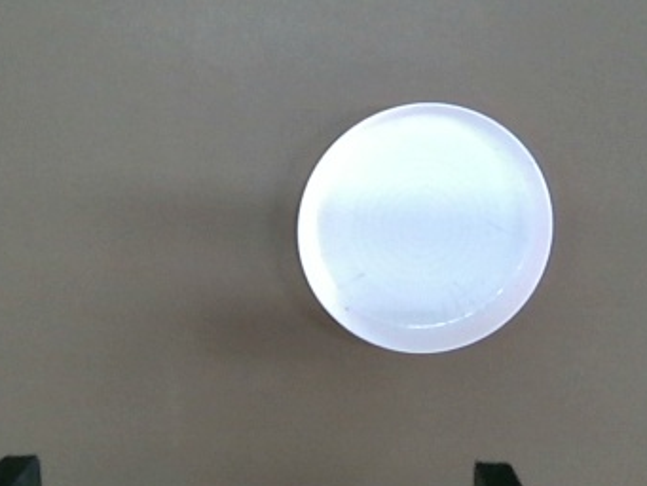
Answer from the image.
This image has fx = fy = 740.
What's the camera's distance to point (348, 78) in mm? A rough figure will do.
That's 525 mm.

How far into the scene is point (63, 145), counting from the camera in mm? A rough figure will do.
It's about 530 mm away.

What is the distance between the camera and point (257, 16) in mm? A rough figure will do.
It's about 514 mm away.

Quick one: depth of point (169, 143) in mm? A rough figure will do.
It's about 532 mm away.

